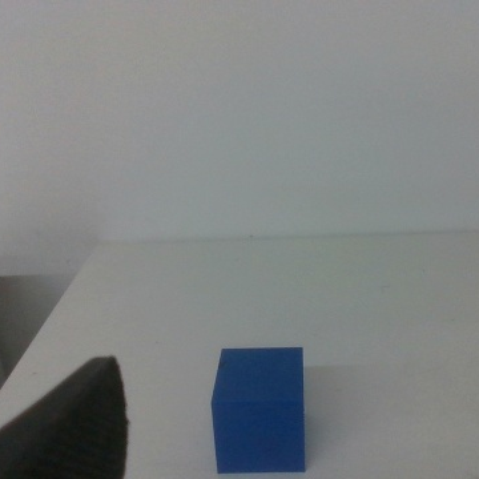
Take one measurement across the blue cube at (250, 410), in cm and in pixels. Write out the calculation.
Physical size ≈ 4.9 cm
Edge pixels: (212, 410), (304, 410)
Size in the image = 304 − 212 = 92 px
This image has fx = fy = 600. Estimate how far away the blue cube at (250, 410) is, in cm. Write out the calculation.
Depth = focal length × physical size ÷ size in the image = 600 × 4.9 ÷ 92 = 32.0 cm
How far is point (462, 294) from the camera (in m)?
0.529
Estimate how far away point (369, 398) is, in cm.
40.6
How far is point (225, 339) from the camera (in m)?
0.478
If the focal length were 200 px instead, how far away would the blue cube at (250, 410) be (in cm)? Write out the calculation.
Depth = focal length × physical size ÷ size in the image = 200 × 4.9 ÷ 92 = 10.7 cm
